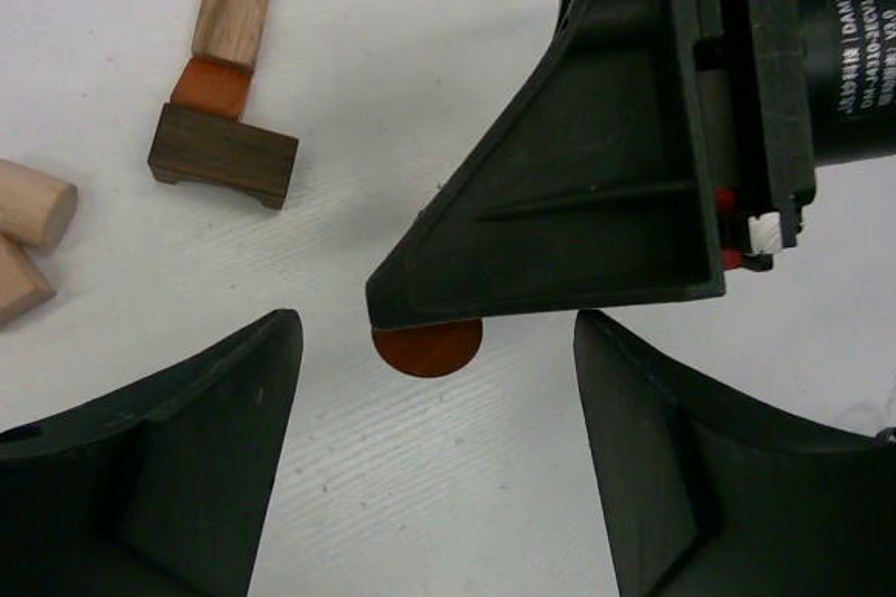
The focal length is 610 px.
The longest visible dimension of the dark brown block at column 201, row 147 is 0.059 m.
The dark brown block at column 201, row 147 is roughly 0.029 m across.
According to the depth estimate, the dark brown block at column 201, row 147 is 0.265 m from the camera.
